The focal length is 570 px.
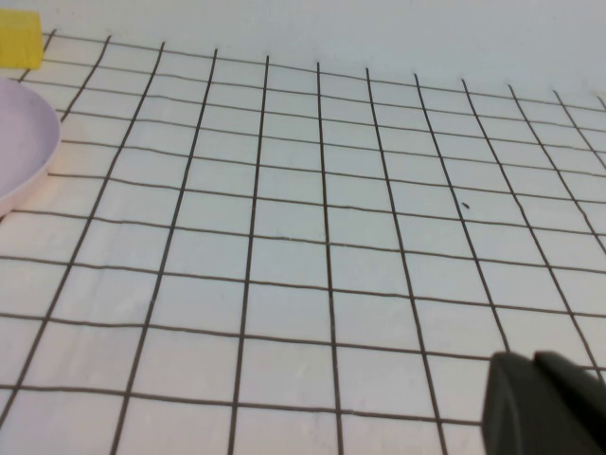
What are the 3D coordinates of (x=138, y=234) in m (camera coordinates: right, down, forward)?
(-0.103, 0.000, 0.376)

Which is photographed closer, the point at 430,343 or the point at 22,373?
the point at 22,373

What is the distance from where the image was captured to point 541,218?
459 mm

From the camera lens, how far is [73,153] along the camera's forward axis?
42.5cm

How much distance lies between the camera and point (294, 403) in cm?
30.8

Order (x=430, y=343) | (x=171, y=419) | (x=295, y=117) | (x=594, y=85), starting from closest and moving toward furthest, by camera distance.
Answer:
1. (x=171, y=419)
2. (x=430, y=343)
3. (x=295, y=117)
4. (x=594, y=85)

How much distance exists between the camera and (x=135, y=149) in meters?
0.439

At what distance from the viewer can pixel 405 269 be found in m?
0.391

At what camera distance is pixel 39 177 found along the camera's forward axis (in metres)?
0.383

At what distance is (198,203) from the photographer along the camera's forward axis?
0.406 meters

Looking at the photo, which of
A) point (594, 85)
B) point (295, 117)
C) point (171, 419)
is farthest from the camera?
point (594, 85)

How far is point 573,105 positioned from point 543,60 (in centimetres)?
6.0

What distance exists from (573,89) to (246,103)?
0.378 m

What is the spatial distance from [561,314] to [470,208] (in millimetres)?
107

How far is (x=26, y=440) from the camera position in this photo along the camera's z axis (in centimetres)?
27.5

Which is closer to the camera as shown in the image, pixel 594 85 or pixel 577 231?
pixel 577 231

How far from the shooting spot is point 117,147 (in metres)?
0.438

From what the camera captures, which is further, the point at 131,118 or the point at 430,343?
the point at 131,118

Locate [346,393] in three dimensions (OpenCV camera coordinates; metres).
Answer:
(0.028, 0.089, 0.318)

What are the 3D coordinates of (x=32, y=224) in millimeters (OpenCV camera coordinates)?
(-168, -6, 369)

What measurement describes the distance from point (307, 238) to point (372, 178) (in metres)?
0.096

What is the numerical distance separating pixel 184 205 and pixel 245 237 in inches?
2.04

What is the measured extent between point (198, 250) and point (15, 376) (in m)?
0.128
